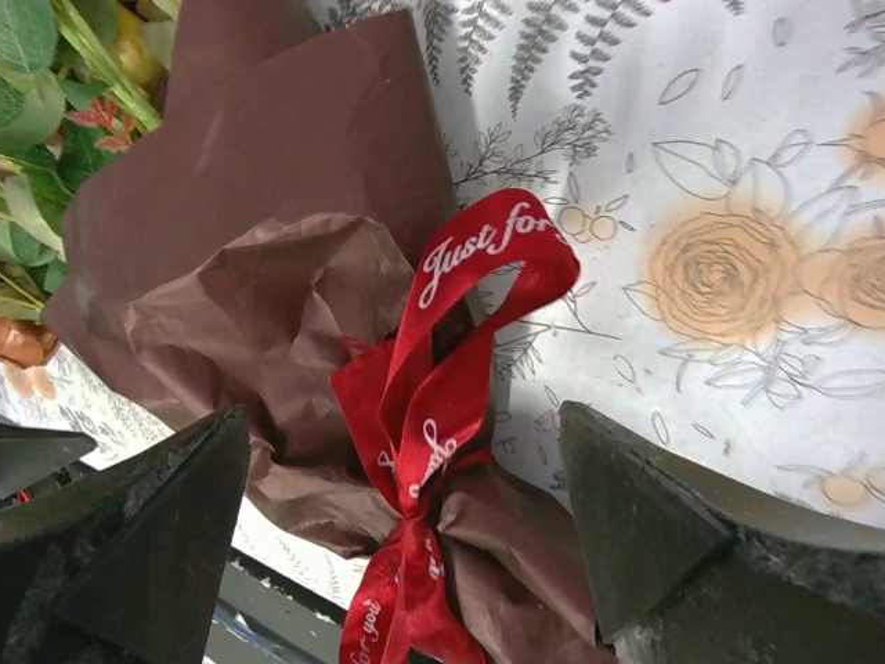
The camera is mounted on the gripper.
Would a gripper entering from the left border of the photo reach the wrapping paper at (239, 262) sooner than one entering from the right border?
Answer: Yes
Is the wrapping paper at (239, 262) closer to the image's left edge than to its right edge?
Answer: Yes
